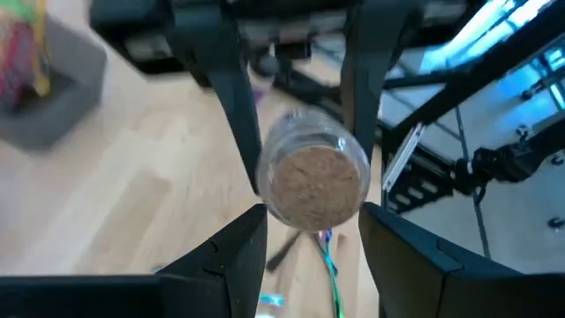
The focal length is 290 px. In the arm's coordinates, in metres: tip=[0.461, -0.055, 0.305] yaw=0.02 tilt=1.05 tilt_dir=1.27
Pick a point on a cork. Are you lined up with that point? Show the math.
Cork: pixel (319, 180)
Where the gripper would land if lowered straight down: (311, 211)
Offset right in the picture: about -0.010 m, after correcting for the viewing angle (in raw pixels, the point is right of the landing spot)
Offset up in the picture: about 0.000 m
Picture right, in the arm's axes = (cos(yaw), sin(yaw)) = (cos(0.02), sin(0.02)) = (1.000, 0.020)
Picture up, in the arm's axes = (-sin(yaw), cos(yaw)) = (-0.020, 1.000)
Move = offset right * picture right + offset up * picture up = -0.010 * (1.000, 0.020) + 0.000 * (-0.020, 1.000) = (-0.010, 0.000) m
New position = tip + move = (0.461, -0.055) + (-0.010, 0.000) = (0.451, -0.055) m
Length of the move = sqrt((-0.010)^2 + 0.000^2) = 0.010 m
Lined up (within 0.02 m)? 0.010 < 0.02, so yes
